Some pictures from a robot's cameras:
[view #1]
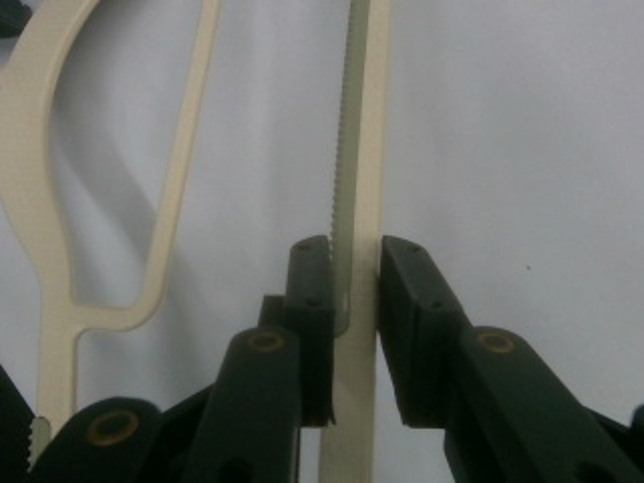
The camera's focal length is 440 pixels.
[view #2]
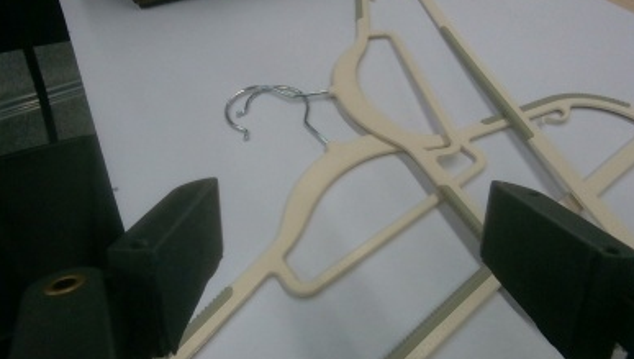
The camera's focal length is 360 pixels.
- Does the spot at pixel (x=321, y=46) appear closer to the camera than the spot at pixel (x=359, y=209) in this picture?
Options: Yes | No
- No
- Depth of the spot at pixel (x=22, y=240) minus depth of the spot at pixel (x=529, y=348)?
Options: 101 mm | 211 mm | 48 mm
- 101 mm
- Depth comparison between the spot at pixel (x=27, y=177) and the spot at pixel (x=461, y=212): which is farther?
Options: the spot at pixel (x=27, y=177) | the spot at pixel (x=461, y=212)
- the spot at pixel (x=27, y=177)
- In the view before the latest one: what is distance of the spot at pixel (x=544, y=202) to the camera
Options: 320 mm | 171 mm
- 171 mm
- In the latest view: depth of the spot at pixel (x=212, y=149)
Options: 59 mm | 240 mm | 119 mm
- 240 mm
